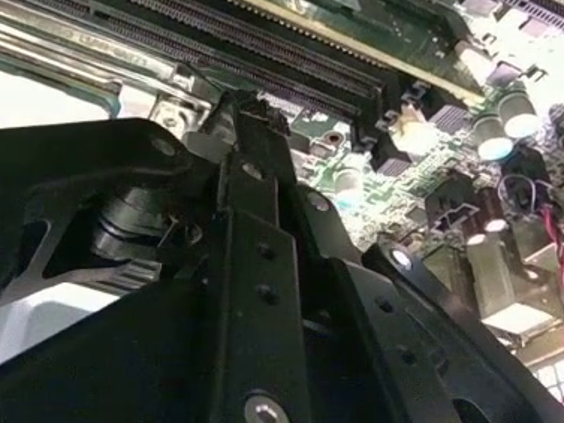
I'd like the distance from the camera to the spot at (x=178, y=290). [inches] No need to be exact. 3 in
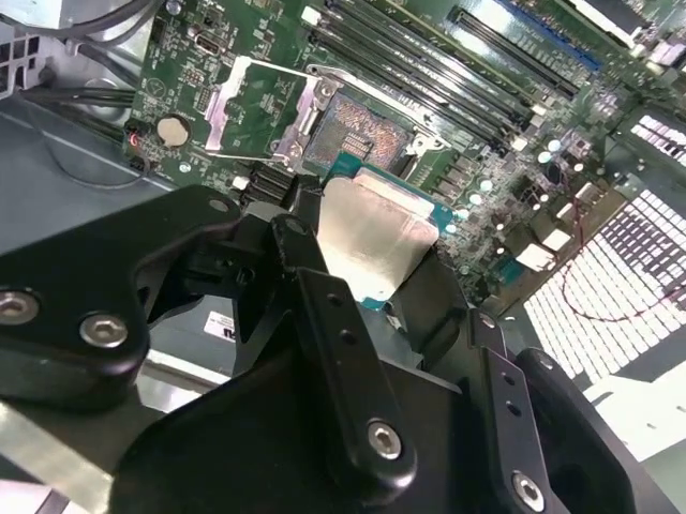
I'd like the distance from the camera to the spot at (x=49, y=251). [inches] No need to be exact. 3 in
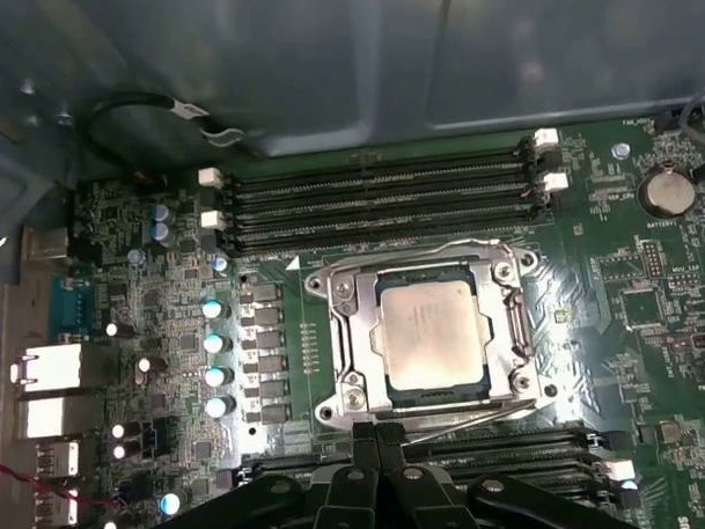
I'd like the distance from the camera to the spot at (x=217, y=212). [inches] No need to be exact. 8 in
